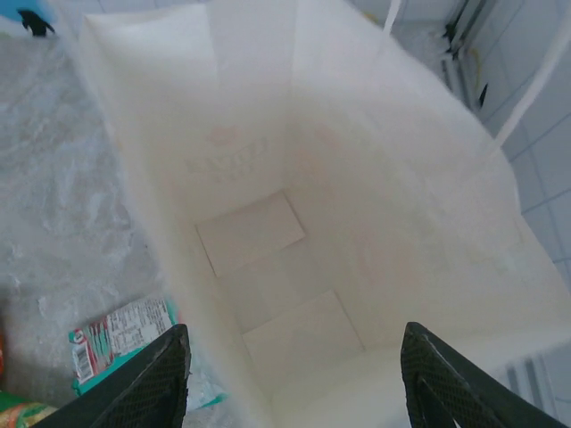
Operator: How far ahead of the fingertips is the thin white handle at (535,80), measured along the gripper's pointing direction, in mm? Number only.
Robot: 353
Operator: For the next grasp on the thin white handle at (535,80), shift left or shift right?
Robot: right
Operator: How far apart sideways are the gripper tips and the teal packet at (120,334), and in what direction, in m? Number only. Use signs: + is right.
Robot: -0.168
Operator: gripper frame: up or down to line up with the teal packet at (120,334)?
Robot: down
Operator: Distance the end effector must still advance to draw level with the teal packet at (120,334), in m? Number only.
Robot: 0.179
